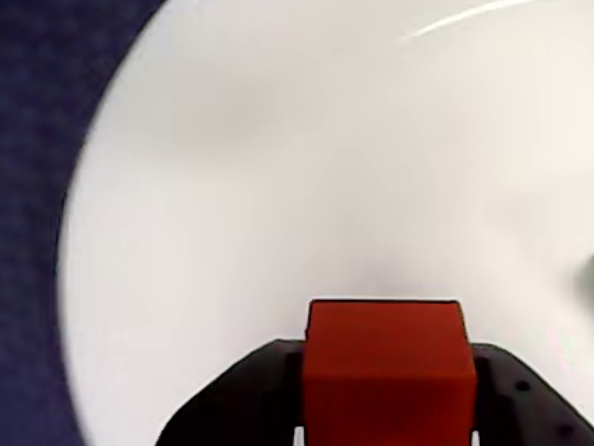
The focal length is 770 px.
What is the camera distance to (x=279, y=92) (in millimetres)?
150

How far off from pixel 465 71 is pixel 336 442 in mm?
77

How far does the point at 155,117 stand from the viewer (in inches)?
5.94

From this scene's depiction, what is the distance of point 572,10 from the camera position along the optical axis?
0.431 feet

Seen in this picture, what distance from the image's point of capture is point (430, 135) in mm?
152

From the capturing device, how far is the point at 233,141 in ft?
0.507

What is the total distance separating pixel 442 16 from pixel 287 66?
3.1 cm

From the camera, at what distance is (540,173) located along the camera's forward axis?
0.146m

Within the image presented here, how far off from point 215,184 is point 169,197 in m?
0.010

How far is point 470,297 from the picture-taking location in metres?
0.162

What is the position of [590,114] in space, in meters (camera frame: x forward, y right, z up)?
(0.137, 0.056, 0.021)

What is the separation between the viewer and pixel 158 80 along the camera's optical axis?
0.147 metres

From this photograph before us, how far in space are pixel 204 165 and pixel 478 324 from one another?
68 mm

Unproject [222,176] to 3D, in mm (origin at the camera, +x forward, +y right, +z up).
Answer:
(158, -15, 10)
